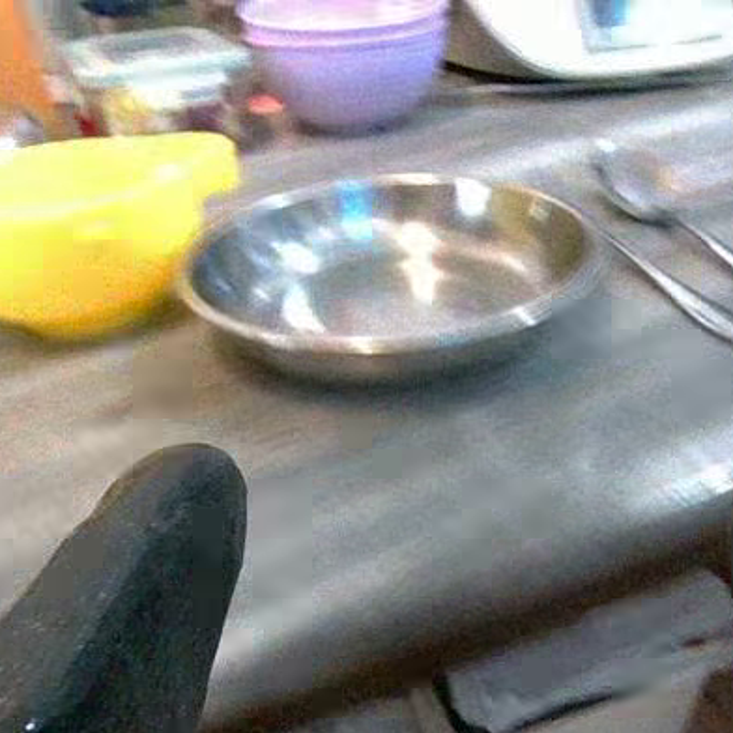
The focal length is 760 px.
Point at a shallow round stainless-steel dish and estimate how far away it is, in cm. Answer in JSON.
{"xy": [397, 275], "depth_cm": 31.6}
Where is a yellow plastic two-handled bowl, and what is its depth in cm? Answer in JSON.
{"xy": [60, 238], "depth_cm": 27.9}
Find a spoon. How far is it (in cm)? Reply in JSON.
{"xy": [632, 195], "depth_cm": 37.9}
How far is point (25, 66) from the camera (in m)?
0.46
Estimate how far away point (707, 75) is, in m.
0.57
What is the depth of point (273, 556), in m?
0.21
